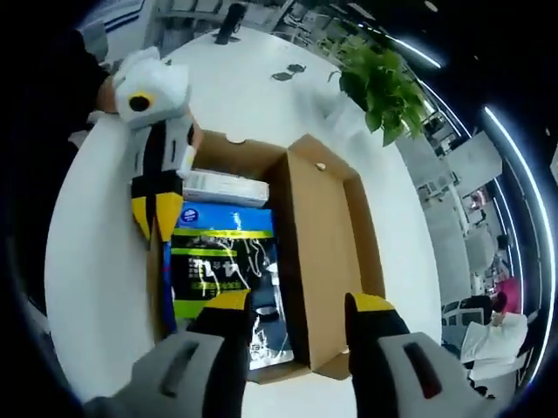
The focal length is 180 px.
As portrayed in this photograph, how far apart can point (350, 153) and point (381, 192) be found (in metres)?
0.149

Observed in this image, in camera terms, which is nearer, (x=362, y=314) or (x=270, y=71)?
(x=362, y=314)

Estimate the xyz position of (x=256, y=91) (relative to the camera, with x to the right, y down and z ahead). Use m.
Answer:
(-0.071, -0.241, 0.299)

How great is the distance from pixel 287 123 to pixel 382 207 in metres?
0.329

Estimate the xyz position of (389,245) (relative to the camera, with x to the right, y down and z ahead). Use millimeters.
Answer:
(258, 85, 441)

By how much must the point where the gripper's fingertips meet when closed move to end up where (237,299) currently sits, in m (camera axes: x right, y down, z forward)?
(-0.043, -0.006, -0.034)

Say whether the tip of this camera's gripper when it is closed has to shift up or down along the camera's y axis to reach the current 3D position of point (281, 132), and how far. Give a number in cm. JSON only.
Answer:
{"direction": "up", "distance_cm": 20.0}

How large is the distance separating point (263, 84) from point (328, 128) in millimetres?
182

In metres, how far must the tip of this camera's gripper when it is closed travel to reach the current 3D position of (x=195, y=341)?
0.090

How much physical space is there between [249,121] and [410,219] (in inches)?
24.74

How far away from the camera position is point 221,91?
252mm

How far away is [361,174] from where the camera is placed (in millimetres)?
432

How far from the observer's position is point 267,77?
0.328 metres

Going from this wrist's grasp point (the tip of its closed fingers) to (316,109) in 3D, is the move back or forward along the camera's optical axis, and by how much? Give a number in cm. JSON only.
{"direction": "forward", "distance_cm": 27.1}

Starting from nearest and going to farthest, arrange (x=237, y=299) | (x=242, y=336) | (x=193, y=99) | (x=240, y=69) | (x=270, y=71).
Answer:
(x=242, y=336) < (x=237, y=299) < (x=193, y=99) < (x=240, y=69) < (x=270, y=71)

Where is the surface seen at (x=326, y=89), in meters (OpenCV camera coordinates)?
(0.105, -0.387, 0.472)

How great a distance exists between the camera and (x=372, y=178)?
0.468 m

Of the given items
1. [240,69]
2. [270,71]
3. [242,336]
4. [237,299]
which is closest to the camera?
[242,336]

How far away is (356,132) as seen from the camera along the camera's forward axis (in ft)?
1.597

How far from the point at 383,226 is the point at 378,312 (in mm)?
409

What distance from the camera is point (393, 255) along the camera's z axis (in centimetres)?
44.7

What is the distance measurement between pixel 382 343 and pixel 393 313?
27mm

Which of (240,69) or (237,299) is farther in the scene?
(240,69)

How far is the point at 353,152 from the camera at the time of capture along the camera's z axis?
0.439 metres

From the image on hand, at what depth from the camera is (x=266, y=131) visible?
0.949 feet

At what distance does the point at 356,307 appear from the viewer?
8.6 centimetres

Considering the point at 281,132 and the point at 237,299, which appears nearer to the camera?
the point at 237,299
